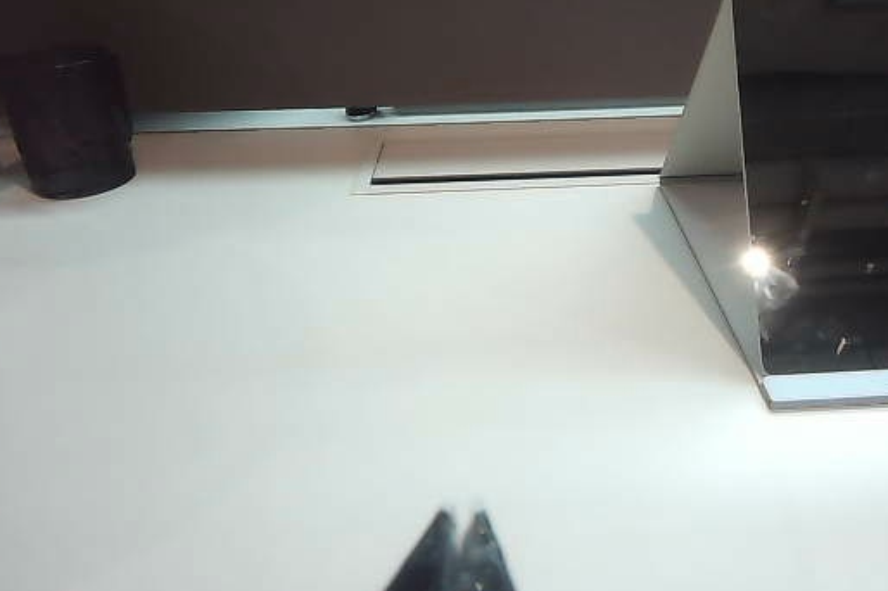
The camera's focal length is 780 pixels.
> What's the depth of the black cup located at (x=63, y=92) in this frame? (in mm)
562 mm
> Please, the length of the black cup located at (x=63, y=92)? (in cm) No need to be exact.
11 cm
